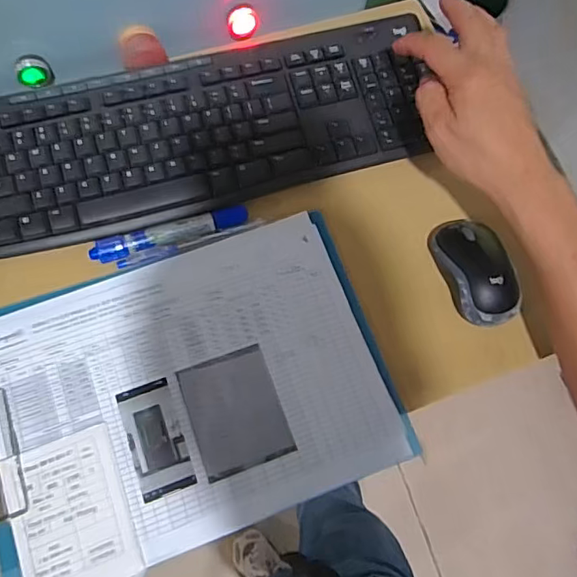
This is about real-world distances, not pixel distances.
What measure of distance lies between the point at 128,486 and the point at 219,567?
118.7 centimetres

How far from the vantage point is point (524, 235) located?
38.9 cm

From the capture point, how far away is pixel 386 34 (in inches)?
19.90

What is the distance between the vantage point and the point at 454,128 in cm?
39.2

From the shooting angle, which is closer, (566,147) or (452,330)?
(452,330)

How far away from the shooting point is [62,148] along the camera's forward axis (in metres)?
0.444

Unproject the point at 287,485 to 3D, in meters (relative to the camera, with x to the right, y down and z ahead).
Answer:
(-0.001, 0.149, 0.405)

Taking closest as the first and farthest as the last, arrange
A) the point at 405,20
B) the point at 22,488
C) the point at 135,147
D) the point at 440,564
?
the point at 22,488
the point at 135,147
the point at 405,20
the point at 440,564

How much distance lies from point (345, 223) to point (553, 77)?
1.406m

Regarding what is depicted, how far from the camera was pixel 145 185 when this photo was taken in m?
0.447

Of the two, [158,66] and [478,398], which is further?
[478,398]

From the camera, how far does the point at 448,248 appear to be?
0.450m

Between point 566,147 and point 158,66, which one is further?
point 566,147

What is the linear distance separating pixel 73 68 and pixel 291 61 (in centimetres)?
20.7

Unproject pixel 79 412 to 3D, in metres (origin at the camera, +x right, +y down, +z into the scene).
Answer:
(-0.164, 0.096, 0.410)

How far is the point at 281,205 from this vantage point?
1.541ft

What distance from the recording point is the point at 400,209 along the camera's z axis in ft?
1.581

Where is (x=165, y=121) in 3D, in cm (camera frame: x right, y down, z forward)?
(-11.0, -14.9, 46.0)

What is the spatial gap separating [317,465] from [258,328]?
0.117 metres

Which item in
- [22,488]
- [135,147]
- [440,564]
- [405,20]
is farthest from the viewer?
[440,564]

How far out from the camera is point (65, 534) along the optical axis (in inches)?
15.13

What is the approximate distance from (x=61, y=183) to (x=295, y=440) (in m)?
0.289

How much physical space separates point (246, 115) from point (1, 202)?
222 mm
